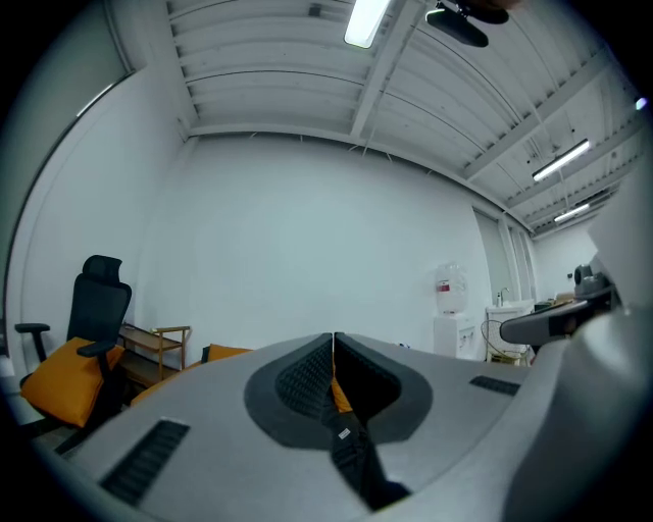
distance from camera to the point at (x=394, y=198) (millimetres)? approximately 1539 millimetres
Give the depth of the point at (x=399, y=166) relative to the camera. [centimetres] approximately 171.1 centimetres
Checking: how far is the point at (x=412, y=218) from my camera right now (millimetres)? approximately 1524 millimetres
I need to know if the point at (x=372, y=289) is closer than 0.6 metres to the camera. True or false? false
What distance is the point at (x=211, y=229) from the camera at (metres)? approximately 1.090 metres
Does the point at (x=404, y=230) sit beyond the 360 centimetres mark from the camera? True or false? false
